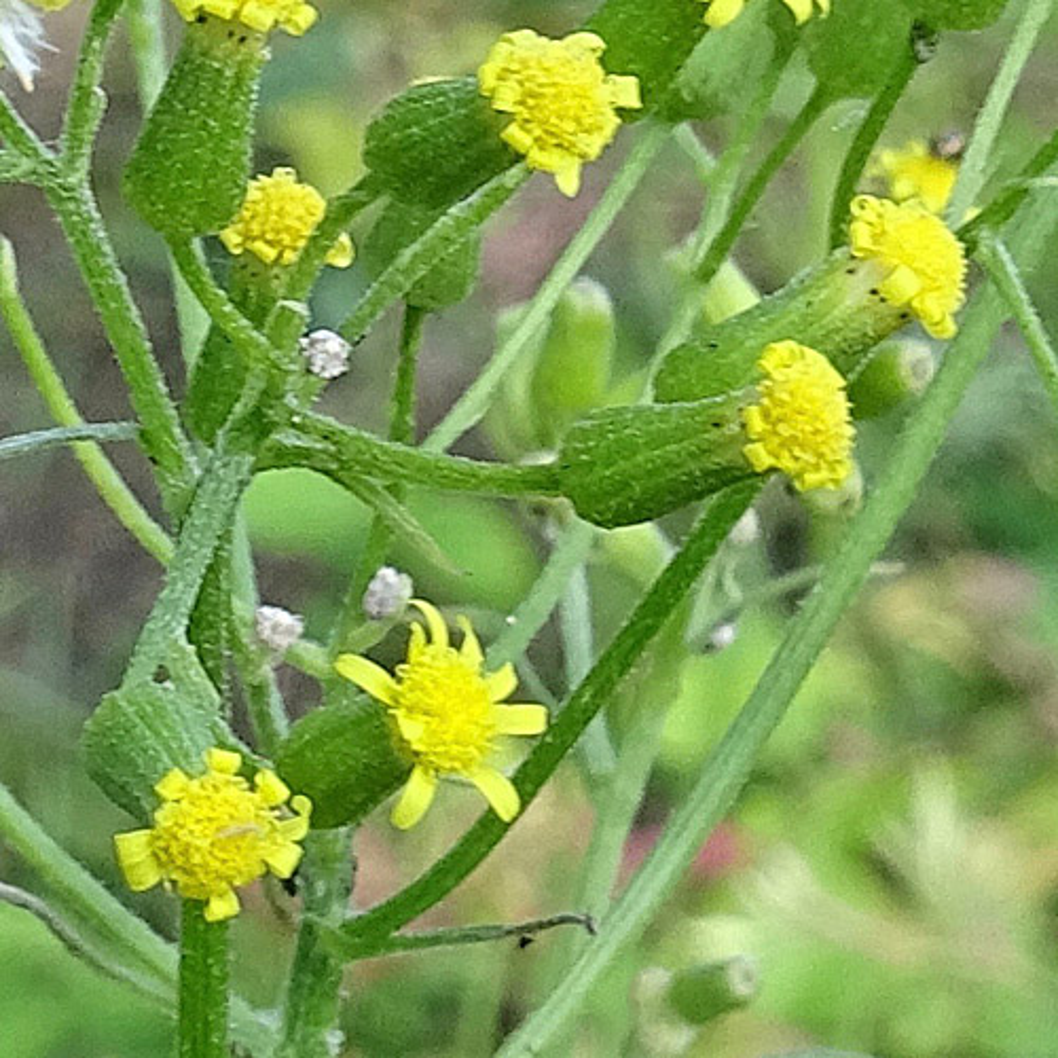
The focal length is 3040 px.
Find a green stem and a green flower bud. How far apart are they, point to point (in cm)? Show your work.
Green stem: pixel (566, 722), depth: about 10.9 cm
Green flower bud: pixel (199, 132), depth: about 10.7 cm
Offset in the image plane: about 2.5 cm
Depth offset = 10.9 - 10.7 = 0.2 cm
Straight-line distance = sqrt(offset in the image plane^2 + depth offset^2) = sqrt(2.5^2 + 0.2^2) = 2.5 cm
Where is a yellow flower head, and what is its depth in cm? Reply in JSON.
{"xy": [447, 714], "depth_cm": 10.9}
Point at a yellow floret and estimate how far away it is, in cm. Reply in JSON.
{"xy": [557, 100], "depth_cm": 11.0}
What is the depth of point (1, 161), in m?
0.105
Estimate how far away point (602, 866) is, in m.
0.127
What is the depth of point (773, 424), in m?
0.107
